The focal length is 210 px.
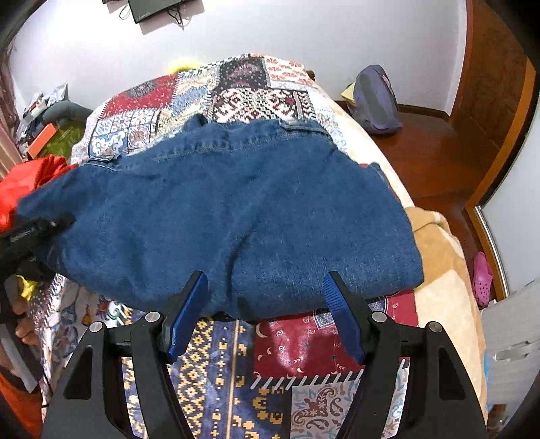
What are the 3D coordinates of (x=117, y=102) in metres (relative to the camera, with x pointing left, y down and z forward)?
(0.447, -0.370, 0.442)

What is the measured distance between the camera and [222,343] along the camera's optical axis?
0.536 ft

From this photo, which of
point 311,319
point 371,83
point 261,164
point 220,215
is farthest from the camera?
point 371,83

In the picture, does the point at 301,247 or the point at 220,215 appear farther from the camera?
the point at 220,215

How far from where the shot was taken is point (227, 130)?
25.8cm

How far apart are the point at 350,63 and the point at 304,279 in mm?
1425

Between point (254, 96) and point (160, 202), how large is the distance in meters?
0.311

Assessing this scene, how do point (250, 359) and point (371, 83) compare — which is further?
point (371, 83)

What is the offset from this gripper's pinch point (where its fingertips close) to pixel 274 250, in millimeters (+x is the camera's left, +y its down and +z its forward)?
(-8, -14, 44)

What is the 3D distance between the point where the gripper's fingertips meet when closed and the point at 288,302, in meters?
0.043

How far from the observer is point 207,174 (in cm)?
22.4

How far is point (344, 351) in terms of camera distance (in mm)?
147

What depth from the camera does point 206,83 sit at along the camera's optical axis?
1.541 ft

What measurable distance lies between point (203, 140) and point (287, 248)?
176mm

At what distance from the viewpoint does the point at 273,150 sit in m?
0.235

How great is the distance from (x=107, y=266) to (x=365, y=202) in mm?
256

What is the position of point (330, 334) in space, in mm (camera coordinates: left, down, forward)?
(-60, 98, 159)

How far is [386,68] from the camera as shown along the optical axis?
92.6 cm

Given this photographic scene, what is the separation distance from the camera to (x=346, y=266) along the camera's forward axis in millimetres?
155

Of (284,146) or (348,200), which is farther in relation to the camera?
(284,146)

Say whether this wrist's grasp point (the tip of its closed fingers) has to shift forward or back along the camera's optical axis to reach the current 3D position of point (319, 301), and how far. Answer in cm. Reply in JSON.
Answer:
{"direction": "forward", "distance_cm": 2.7}

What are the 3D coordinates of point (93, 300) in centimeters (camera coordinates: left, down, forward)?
(20.9, 9.5, 18.0)

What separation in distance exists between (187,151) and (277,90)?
286 millimetres

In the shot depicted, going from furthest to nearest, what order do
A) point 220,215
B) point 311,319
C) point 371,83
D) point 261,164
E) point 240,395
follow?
point 371,83 > point 261,164 > point 220,215 > point 311,319 > point 240,395

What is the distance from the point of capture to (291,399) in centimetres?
12.7

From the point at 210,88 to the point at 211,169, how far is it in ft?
1.243

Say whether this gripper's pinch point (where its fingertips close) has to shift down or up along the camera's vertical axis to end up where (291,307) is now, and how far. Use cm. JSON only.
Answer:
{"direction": "down", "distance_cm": 3.2}
